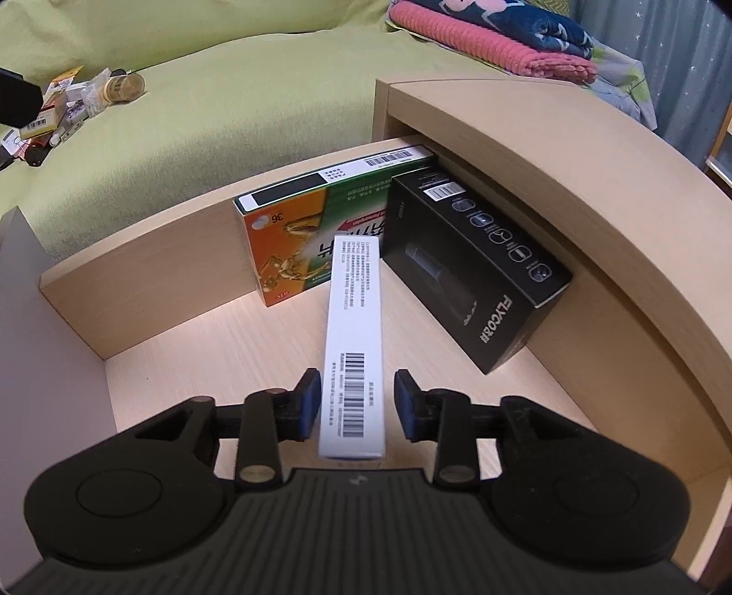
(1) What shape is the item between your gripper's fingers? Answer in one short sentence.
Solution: It is a long, narrow rectangular box.
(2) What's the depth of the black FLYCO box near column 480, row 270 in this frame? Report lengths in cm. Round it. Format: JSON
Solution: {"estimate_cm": 18}
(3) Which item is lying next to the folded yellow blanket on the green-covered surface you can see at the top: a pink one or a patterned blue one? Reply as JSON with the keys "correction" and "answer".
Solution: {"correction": "There is no folded yellow blanket; the folded textiles stacked there are pink and patterned blue.", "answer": "The patterned blue one lies on top of the pink one."}
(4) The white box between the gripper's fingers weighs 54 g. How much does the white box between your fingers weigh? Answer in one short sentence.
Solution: The white box weighs 54 g.
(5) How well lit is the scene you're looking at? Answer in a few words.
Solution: Bright and evenly lit.
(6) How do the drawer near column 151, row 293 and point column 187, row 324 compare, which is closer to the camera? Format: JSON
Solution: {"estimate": "drawer near column 151, row 293"}
